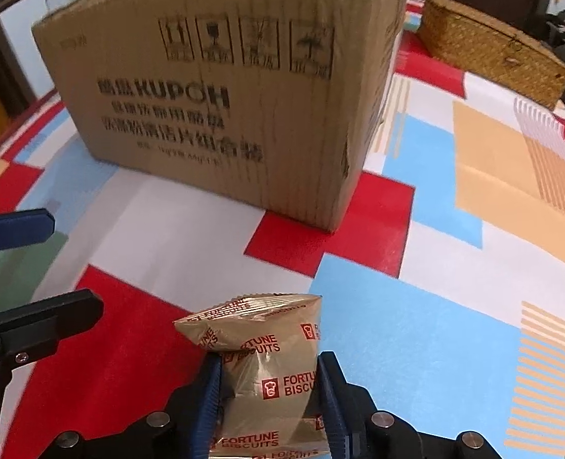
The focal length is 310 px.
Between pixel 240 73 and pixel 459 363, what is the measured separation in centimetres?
19.1

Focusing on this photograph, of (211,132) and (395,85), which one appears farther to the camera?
(395,85)

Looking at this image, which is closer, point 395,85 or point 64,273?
point 64,273

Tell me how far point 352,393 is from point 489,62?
1.670ft

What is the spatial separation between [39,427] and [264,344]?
172 millimetres

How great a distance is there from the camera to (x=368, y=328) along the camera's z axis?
164 millimetres

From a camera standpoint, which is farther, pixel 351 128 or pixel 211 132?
pixel 211 132

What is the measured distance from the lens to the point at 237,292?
0.583ft

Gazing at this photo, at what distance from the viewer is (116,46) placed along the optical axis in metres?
0.132

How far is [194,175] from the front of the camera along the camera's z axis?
20.9 centimetres

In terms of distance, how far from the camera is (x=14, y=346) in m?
0.064

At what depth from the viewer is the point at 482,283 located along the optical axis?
0.179m

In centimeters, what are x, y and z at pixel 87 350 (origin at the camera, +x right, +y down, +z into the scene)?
(-12.1, 7.1, 15.5)

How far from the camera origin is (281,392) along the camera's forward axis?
0.296 feet

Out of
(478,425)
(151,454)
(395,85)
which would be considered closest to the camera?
(151,454)

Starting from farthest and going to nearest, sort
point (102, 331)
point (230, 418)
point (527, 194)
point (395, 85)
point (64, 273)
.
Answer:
point (395, 85) > point (527, 194) > point (64, 273) > point (102, 331) > point (230, 418)

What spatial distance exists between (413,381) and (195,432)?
12.8cm

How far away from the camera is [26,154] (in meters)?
0.282

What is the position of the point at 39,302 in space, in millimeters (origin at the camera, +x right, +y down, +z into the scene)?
(-79, 21, 77)

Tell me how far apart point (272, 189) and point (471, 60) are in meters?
0.421

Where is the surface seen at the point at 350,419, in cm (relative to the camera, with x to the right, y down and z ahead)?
(1.9, 5.0, 7.2)

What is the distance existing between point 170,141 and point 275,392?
0.162 m

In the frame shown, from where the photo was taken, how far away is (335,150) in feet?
0.463
